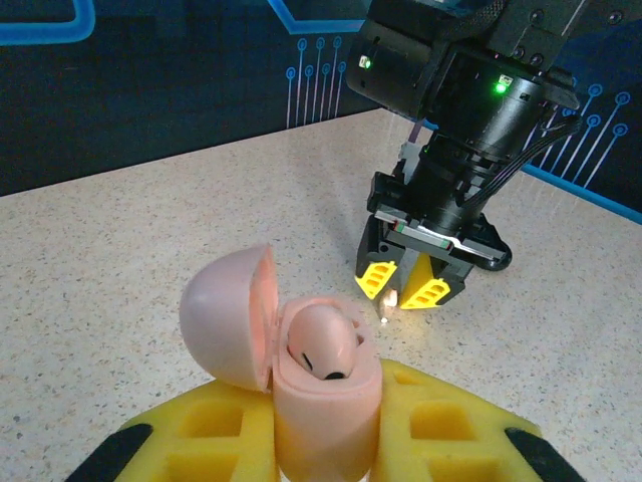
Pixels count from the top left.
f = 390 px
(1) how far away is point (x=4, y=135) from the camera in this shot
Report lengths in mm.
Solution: ~381mm
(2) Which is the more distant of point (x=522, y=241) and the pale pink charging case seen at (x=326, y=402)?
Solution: Point (x=522, y=241)
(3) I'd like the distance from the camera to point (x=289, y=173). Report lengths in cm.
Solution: ~51.5cm
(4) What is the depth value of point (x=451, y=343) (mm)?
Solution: ~322mm
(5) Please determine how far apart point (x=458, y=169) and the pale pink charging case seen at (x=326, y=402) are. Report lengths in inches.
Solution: ~8.7in
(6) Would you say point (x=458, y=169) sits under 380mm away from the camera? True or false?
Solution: True
